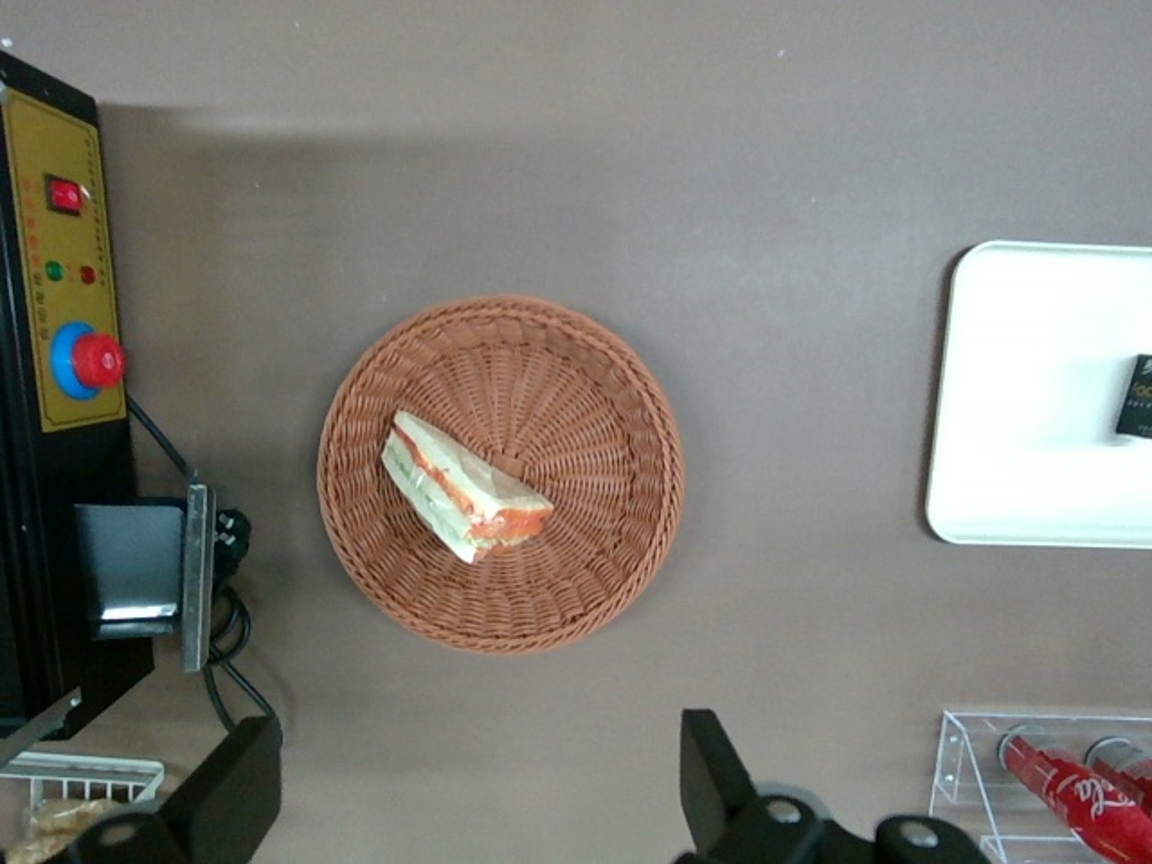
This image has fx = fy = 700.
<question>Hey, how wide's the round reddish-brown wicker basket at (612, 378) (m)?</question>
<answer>approximately 0.296 m</answer>
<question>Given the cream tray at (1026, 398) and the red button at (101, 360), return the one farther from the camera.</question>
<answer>the cream tray</answer>
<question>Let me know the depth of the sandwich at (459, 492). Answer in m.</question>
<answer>approximately 0.535 m</answer>
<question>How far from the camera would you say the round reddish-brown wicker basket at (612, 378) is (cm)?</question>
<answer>approximately 57.3 cm</answer>
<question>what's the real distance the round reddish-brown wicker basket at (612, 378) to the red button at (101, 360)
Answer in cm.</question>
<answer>approximately 39.4 cm</answer>
